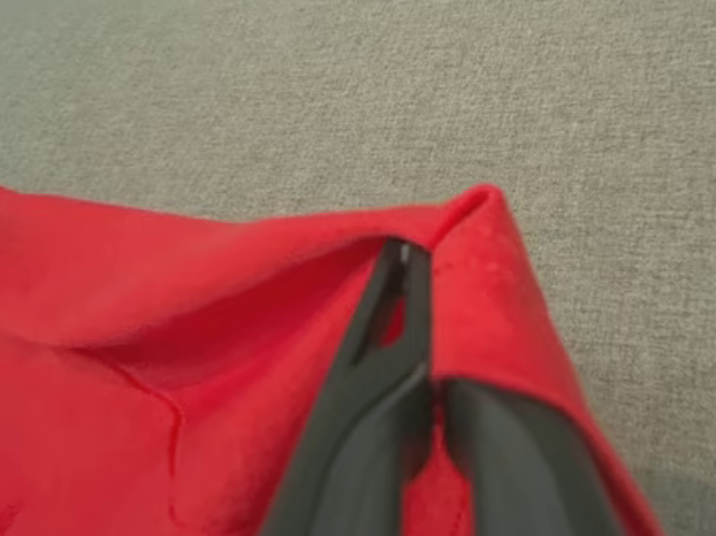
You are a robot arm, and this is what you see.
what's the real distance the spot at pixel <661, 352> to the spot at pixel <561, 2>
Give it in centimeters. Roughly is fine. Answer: 13 cm
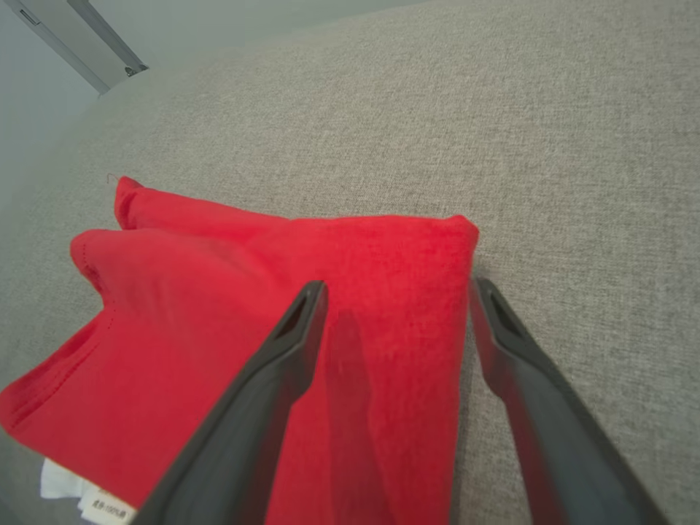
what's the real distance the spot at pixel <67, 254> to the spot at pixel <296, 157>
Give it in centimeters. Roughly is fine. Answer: 21 cm
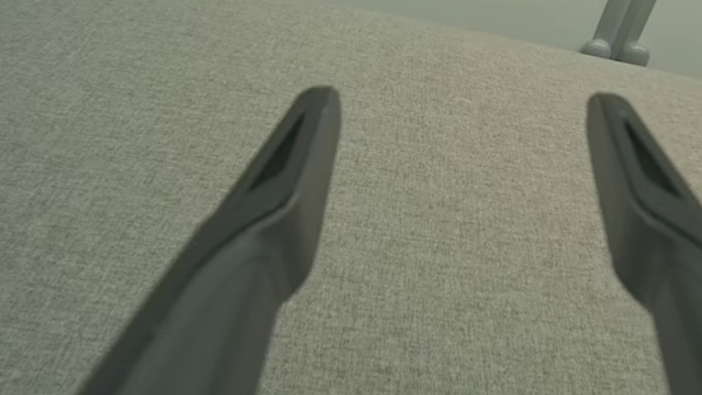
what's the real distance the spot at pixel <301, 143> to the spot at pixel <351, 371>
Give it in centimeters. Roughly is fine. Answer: 14 cm
